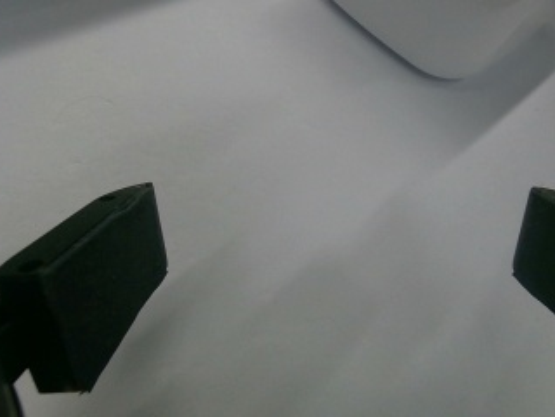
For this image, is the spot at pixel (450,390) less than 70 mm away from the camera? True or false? False
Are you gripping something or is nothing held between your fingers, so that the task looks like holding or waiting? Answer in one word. Waiting
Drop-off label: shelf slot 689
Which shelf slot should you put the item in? Shelf slot 689
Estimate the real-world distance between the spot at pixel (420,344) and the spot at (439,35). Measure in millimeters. 125 mm
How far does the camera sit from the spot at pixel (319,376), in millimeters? 110 mm
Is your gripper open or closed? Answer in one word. Open
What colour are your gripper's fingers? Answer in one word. Black
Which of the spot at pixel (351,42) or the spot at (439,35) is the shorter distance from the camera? The spot at (439,35)
